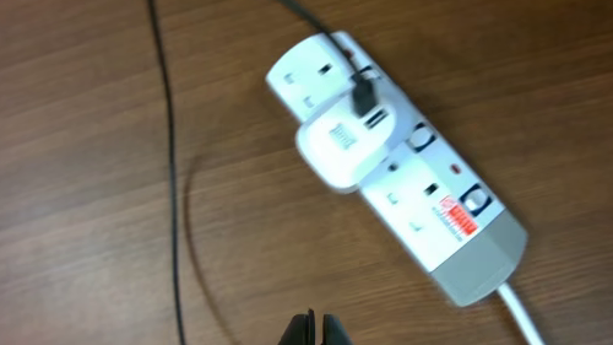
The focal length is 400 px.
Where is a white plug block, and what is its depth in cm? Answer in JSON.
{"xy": [430, 198], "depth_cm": 25.4}
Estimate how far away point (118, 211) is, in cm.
30.3
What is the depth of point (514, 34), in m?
0.290
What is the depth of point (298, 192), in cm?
29.0
